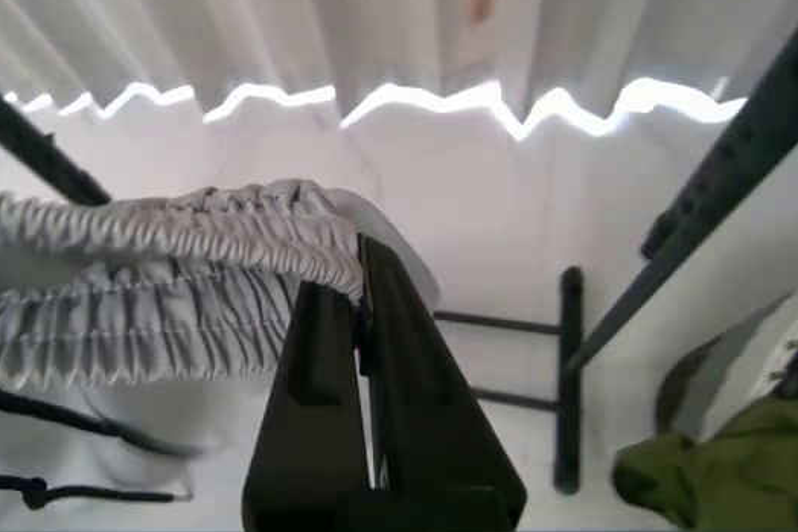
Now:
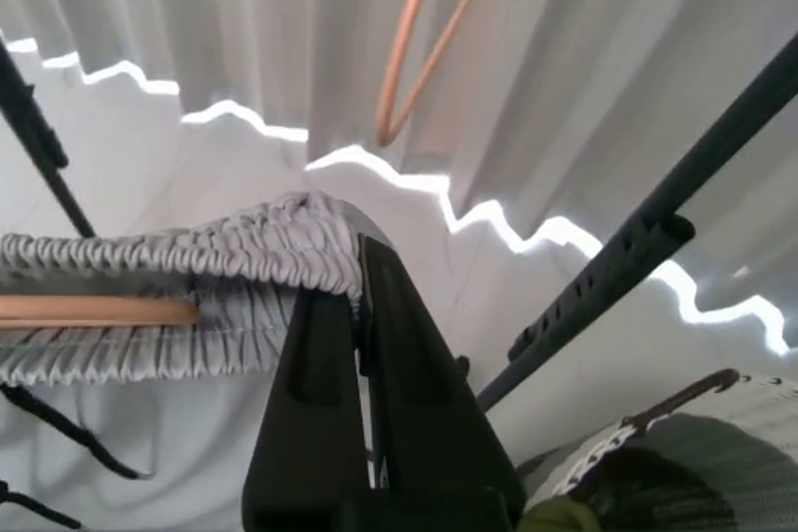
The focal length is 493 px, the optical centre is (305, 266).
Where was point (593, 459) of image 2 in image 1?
[792, 346]
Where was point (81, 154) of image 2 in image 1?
[123, 187]
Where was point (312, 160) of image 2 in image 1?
[346, 114]
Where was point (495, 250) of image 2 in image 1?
[573, 141]
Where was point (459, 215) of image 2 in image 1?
[522, 118]
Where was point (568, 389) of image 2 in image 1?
[706, 267]
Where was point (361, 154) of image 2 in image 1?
[395, 91]
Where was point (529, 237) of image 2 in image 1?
[609, 114]
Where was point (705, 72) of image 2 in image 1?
out of view
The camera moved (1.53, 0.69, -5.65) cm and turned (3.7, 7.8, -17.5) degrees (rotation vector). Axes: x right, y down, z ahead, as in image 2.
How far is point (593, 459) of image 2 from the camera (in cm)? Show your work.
Same point in image 1: (792, 346)
Lens distortion: too large to triangulate
Estimated depth ≈ 53.8 cm
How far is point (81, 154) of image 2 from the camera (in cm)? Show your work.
Same point in image 1: (123, 187)
Lens distortion: small
Corrected for the turn = (123, 187) rotated by (-3.7, -7.8, 17.5) degrees = (76, 152)
Parallax in x = 76 − 81 = -5 px, too small to triangulate
Estimated depth ≈ 138.1 cm
